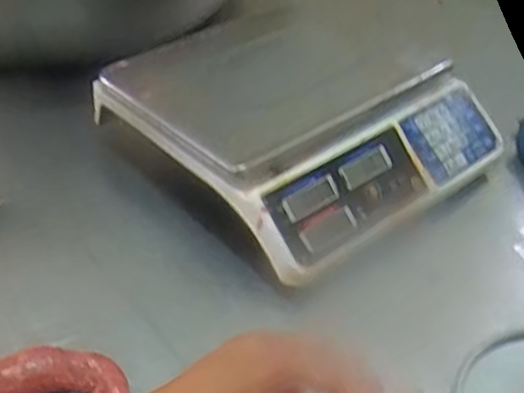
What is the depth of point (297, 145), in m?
0.62
